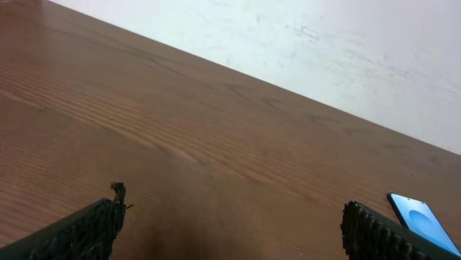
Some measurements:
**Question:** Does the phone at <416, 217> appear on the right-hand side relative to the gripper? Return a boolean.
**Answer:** true

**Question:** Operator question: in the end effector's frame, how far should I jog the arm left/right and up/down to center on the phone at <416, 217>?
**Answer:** right by 28.8 cm, down by 20.9 cm

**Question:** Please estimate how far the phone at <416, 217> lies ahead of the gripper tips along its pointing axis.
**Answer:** 19.4 cm

